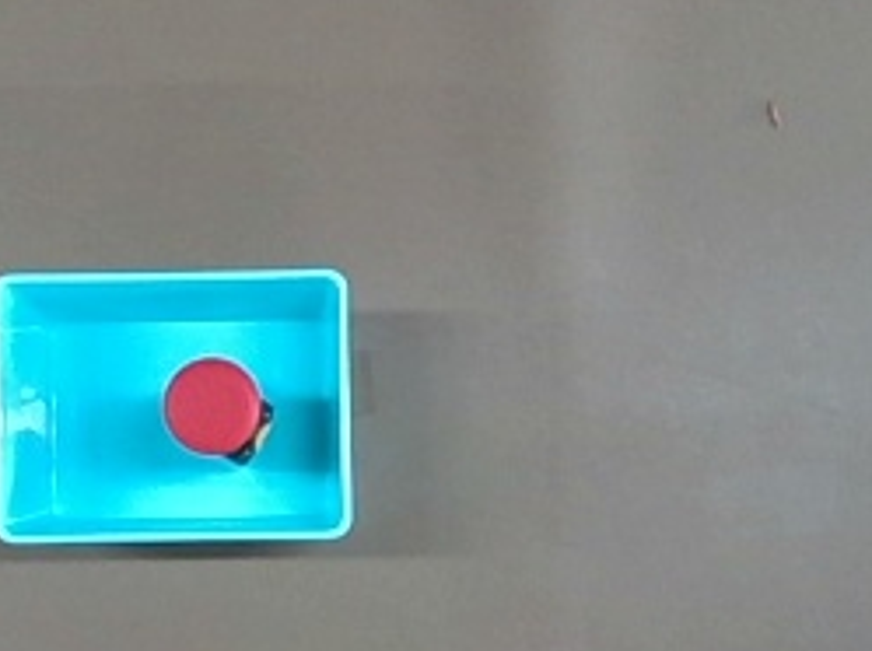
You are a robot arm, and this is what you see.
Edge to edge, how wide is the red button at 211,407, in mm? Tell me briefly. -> The physical width of the red button at 211,407 comes out to 39 mm.
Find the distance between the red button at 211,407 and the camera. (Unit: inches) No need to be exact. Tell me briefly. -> Along the camera's viewing axis, the red button at 211,407 is 21 in out.
